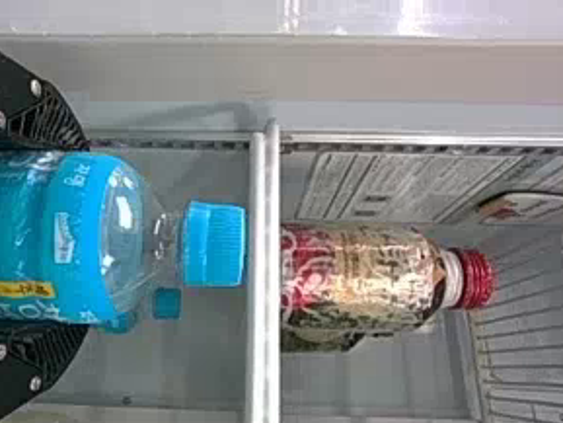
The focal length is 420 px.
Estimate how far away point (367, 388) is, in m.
0.53
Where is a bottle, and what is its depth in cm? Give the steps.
Location: (373, 277)
Opposite edges: (387, 227), (387, 334)
Size in pixels = 334 - 227 = 107 px
Actual size: about 6.2 cm
Depth = focal length * actual size / size in pixels = 420 * 6.2 / 107 = 24.3 cm
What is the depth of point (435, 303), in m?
0.24
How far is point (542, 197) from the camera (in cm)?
34.0
